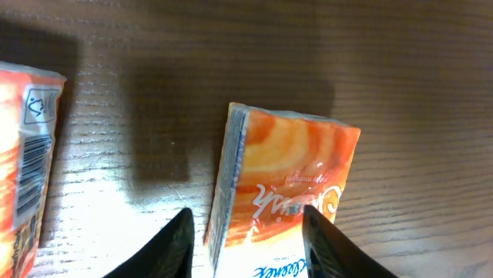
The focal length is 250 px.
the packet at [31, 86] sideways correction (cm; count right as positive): -6.0
